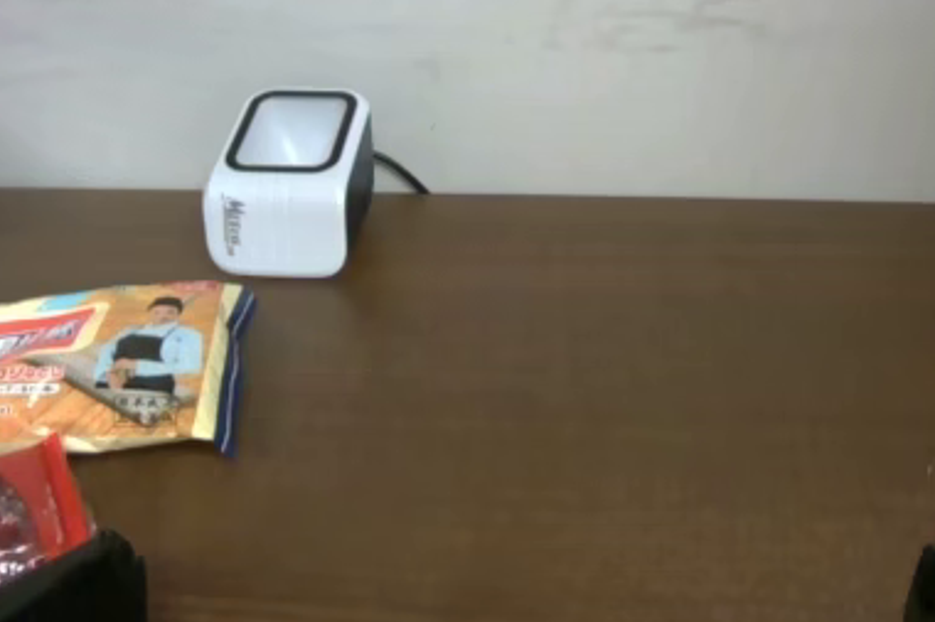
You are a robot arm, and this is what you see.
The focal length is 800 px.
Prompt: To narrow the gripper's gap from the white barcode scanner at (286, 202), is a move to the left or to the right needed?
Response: left

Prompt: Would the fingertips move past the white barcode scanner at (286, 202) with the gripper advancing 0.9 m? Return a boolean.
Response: true

